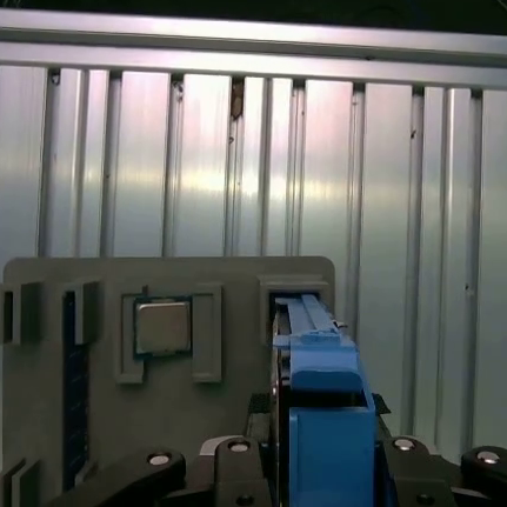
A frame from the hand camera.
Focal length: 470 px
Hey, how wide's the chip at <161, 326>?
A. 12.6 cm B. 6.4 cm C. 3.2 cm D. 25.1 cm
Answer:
C
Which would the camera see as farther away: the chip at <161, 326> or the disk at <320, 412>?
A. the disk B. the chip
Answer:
B
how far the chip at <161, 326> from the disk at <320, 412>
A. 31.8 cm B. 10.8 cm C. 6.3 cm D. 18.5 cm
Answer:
D
